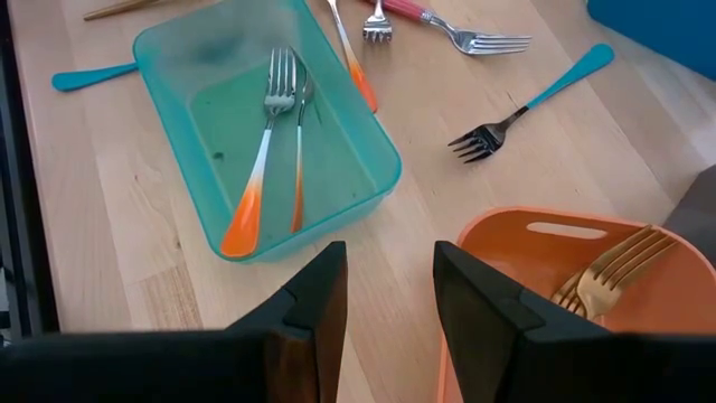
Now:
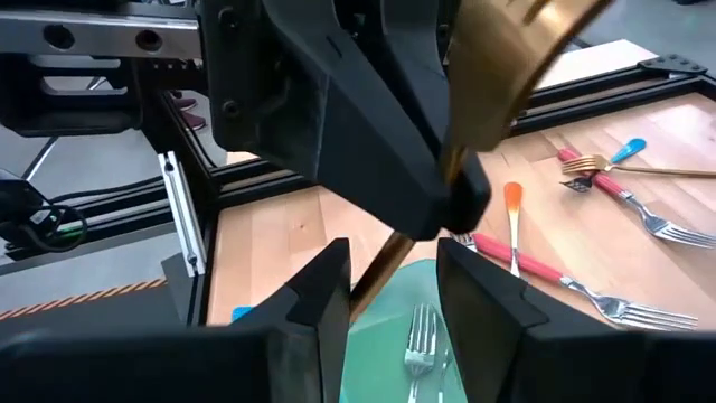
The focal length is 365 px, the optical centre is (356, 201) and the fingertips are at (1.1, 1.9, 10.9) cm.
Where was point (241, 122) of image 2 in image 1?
out of view
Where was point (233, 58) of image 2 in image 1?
out of view
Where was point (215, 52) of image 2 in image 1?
out of view
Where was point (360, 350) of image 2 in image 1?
[217, 102]
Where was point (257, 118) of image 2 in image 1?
out of view
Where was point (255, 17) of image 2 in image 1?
out of view
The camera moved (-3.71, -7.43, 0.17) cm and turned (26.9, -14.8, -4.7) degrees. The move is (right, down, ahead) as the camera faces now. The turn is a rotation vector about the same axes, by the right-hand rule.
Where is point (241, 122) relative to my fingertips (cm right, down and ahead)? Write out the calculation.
Match in image 1: out of view, so can't triangulate
Estimated depth ≈ 10.8 cm
Right of the camera = (x − centre x) × depth ÷ focal length = (241 − 356) × 10.8 ÷ 365 = -3.4 cm
Down from the camera = (y − centre y) × depth ÷ focal length = (122 − 201) × 10.8 ÷ 365 = -2.3 cm
From the fingertips = (right, down, depth) − fingertips = (-3.4, -2.3, 10.8) − (1.1, 1.9, 10.9) = (-4.5, -4.2, -0.1) cm
Would closing now pinch that exact spot? no
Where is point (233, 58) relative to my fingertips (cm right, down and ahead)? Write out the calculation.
Match in image 1: out of view, so can't triangulate
Estimated depth ≈ 9.6 cm
Right of the camera = (x − centre x) × depth ÷ focal length = (233 − 356) × 9.6 ÷ 365 = -3.2 cm
Down from the camera = (y − centre y) × depth ÷ focal length = (58 − 201) × 9.6 ÷ 365 = -3.8 cm
From the fingertips = (right, down, depth) − fingertips = (-3.2, -3.8, 9.6) − (1.1, 1.9, 10.9) = (-4.3, -5.7, -1.3) cm
Would closing now pinch that exact spot? no
